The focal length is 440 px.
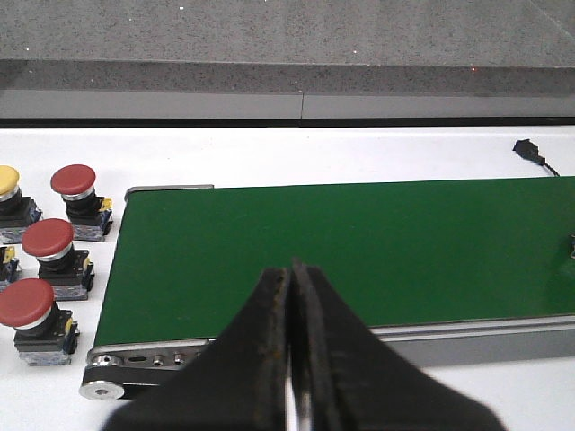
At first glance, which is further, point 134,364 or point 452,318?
point 452,318

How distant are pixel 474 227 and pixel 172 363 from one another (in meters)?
0.273

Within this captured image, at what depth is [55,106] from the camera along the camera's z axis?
55.9 centimetres

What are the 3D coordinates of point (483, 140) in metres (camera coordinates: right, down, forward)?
(0.263, -0.074, 0.598)

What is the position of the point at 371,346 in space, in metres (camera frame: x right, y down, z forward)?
(0.014, 0.026, 0.076)

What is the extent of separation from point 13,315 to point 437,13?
64.2cm

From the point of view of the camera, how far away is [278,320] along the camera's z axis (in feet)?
0.285

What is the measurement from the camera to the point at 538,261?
367 millimetres

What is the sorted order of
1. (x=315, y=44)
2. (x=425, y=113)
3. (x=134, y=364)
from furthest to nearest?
(x=425, y=113) > (x=315, y=44) > (x=134, y=364)

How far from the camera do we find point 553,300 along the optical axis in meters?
0.341

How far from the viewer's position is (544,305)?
33.7 centimetres

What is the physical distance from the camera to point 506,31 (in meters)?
0.622

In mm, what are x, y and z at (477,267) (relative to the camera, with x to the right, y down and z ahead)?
(154, 58, 360)

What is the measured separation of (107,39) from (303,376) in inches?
21.71

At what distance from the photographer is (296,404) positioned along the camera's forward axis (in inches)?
4.25

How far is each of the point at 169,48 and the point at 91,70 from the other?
0.094 m

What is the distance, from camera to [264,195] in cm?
40.7

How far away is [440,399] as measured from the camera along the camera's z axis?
61mm

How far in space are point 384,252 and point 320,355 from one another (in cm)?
30.0

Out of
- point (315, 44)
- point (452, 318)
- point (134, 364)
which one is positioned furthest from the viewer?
point (315, 44)

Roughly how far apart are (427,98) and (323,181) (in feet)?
0.632

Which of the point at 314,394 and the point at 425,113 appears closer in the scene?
the point at 314,394

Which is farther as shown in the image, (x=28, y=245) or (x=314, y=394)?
(x=28, y=245)
